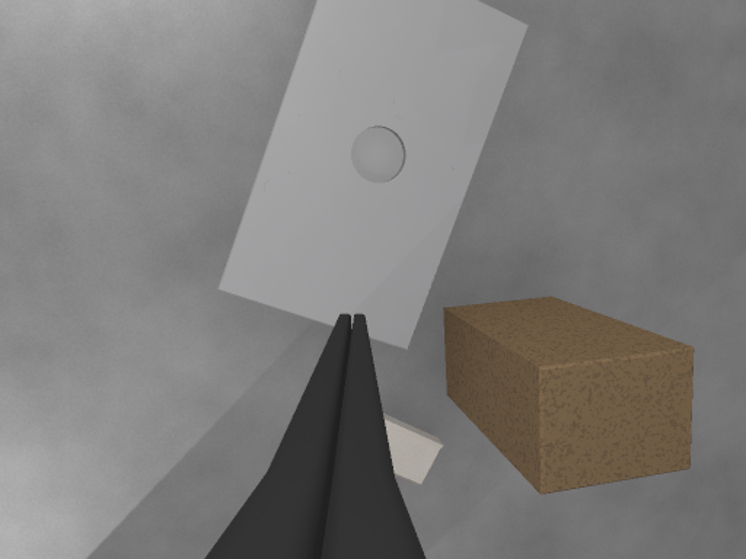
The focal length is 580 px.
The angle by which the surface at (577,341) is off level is 90 deg.
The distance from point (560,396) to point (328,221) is 96 mm.
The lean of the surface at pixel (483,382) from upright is 0 deg.
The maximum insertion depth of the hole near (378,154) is 3 mm.
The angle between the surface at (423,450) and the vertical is 89 deg.
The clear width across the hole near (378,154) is 20 mm.
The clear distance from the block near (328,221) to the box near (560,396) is 20 mm.
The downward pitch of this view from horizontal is 76 deg.
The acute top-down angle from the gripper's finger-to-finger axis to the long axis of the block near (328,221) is 70 deg.
